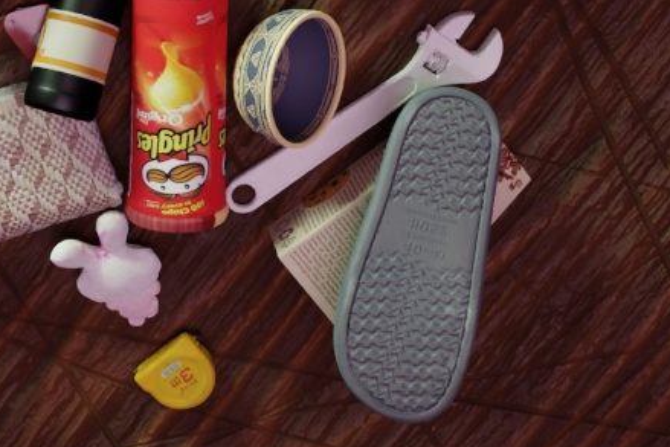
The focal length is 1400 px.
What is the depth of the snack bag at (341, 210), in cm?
119.5
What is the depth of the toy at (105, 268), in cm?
120.5
